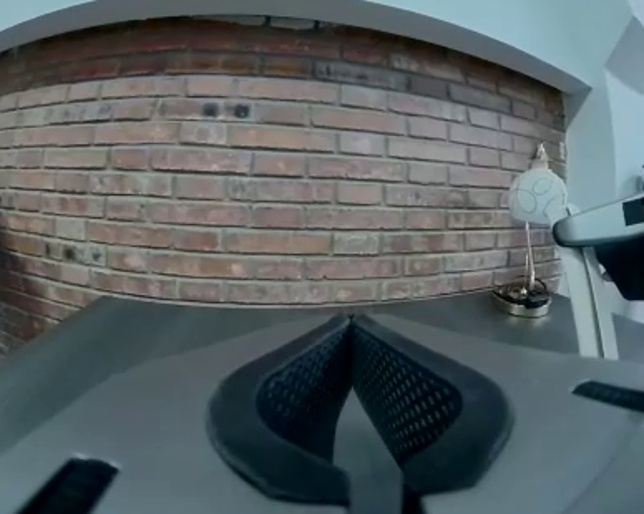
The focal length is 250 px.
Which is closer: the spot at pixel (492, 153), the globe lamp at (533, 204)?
the globe lamp at (533, 204)
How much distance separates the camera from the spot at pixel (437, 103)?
51cm
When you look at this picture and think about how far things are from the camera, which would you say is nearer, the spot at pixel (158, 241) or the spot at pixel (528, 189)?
the spot at pixel (528, 189)
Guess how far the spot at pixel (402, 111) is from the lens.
51cm
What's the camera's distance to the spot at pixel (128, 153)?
48cm
